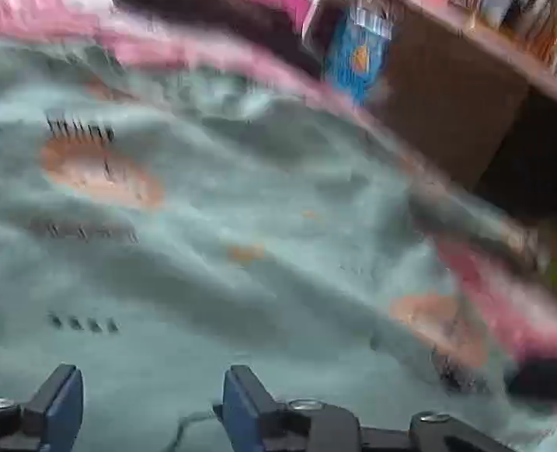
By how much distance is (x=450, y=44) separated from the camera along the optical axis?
1172 millimetres

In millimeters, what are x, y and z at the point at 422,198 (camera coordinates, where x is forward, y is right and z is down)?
(430, 110, -21)

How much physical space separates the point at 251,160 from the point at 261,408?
28.1 centimetres

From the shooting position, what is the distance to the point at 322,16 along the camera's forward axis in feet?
5.808

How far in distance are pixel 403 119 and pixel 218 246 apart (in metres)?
1.086

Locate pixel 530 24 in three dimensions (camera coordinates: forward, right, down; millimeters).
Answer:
(1361, 686, -521)

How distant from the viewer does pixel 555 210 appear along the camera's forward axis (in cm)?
114.9

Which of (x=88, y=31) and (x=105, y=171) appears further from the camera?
(x=88, y=31)

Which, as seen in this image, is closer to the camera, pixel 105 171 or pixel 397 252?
pixel 105 171

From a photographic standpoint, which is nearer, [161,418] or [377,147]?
[161,418]

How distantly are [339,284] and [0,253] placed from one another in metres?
0.166

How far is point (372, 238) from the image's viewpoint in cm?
35.4

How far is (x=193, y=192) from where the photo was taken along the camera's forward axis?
31.0 cm

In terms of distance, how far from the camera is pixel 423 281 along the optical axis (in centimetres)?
33.3

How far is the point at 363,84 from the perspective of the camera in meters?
1.660

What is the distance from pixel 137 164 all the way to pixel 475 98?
3.129ft

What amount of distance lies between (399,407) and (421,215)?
8.17 inches

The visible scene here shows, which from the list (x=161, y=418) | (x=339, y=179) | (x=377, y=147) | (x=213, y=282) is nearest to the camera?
(x=161, y=418)

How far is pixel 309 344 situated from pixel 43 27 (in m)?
0.361

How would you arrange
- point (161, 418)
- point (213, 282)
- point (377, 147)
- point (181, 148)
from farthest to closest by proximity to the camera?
point (377, 147), point (181, 148), point (213, 282), point (161, 418)

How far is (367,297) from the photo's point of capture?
29.6 cm

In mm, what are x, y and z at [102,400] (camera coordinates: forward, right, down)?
(181, -57, 59)

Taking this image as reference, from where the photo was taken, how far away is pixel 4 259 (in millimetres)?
208
